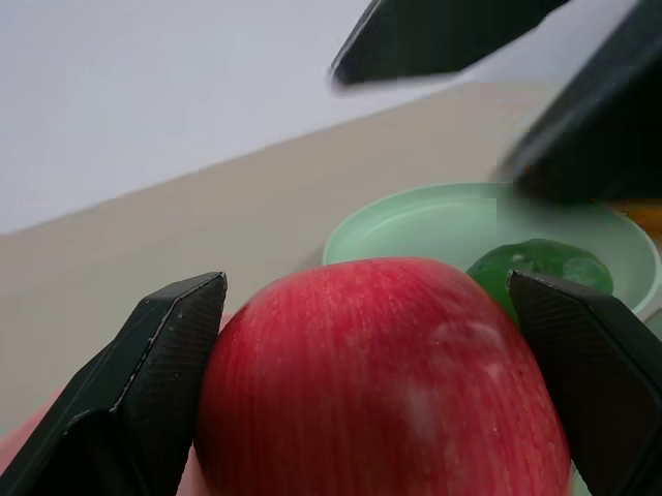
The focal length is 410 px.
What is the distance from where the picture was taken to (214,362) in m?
0.080

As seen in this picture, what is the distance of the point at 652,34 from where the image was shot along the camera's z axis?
0.260 ft

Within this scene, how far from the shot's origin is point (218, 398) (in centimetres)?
7.3

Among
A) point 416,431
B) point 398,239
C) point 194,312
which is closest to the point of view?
point 416,431

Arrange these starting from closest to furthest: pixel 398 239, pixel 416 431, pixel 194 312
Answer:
pixel 416 431
pixel 194 312
pixel 398 239

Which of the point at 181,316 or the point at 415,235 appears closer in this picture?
the point at 181,316

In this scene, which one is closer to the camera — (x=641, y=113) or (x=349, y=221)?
(x=641, y=113)

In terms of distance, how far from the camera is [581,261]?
0.200 m

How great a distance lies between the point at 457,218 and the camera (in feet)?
1.079

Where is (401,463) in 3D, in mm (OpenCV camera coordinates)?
(11, 32, 60)

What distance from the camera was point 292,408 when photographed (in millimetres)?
65

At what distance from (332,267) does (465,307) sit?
31mm

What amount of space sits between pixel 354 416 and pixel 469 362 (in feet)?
0.071

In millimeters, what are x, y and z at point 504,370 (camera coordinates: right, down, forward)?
(30, 21, 71)

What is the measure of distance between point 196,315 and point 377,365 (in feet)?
0.129

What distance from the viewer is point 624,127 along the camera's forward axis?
7.5 cm

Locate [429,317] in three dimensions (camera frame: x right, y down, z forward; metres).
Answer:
(0.018, 0.012, 0.074)

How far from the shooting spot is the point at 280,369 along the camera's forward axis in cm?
6.9

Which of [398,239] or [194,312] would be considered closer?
[194,312]

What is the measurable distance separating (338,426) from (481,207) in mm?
306

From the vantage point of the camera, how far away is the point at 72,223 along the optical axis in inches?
19.79

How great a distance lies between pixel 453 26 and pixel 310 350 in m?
0.087

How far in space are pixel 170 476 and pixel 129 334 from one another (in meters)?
0.026
